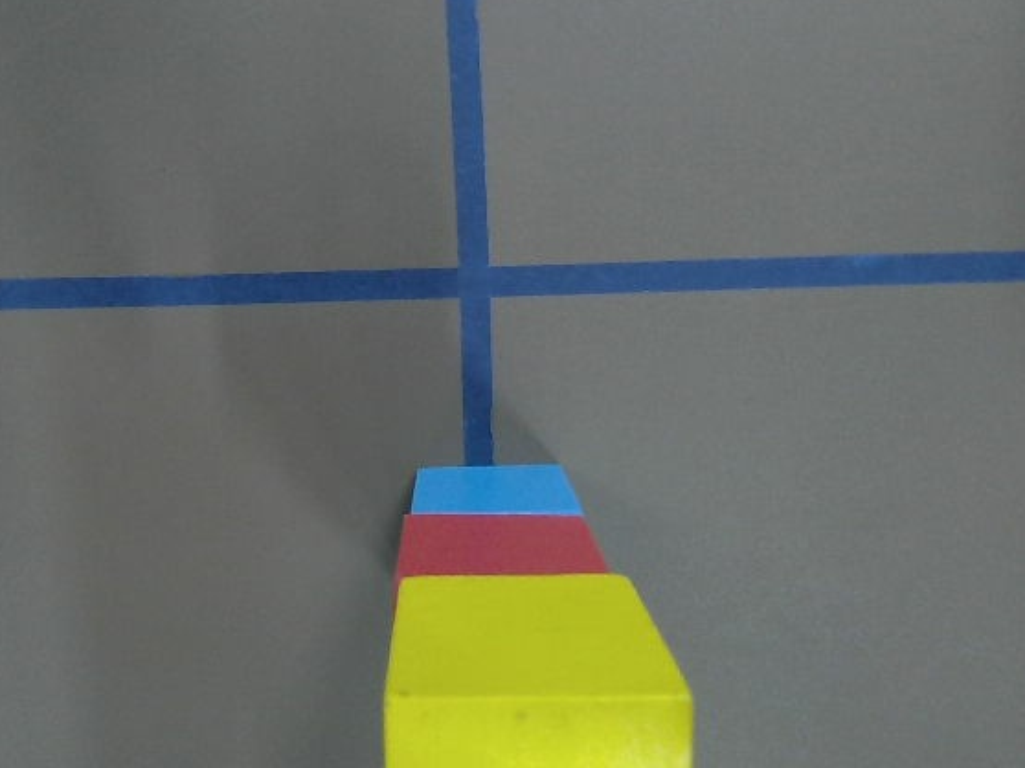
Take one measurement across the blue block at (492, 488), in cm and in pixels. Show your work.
Actual span ≈ 4.8 cm
Edges: (416, 488), (574, 490)
Span in the image = √((574 − 416)² + (490 − 488)²) = 158 px
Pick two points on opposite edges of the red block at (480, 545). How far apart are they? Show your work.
Actual span ≈ 4.9 cm
Edges: (400, 552), (592, 536)
Span in the image = √((592 − 400)² + (552 − 536)²) = 193 px
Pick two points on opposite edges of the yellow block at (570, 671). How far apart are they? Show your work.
Actual span ≈ 4.8 cm
Edges: (388, 671), (678, 671)
Span in the image = 678 − 388 = 290 px
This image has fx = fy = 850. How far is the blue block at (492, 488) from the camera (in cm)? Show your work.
Distance from the camera = focal length × actual span / span in the image = 850 × 4.8 / 158 = 25.8 cm
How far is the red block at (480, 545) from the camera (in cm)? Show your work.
Distance from the camera = focal length × actual span / span in the image = 850 × 4.9 / 193 = 21.6 cm
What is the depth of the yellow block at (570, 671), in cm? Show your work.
Distance from the camera = focal length × actual span / span in the image = 850 × 4.8 / 290 = 14.1 cm
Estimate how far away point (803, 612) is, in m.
0.290
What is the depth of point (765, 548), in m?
0.288
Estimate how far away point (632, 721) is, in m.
0.135
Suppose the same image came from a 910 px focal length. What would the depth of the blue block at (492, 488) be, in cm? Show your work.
Distance from the camera = focal length × actual span / span in the image = 910 × 4.8 / 158 = 27.6 cm
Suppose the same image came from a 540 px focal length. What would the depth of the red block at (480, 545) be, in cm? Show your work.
Distance from the camera = focal length × actual span / span in the image = 540 × 4.9 / 193 = 13.7 cm
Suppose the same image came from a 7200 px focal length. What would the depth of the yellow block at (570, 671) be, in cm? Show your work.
Distance from the camera = focal length × actual span / span in the image = 7200 × 4.8 / 290 = 119.2 cm
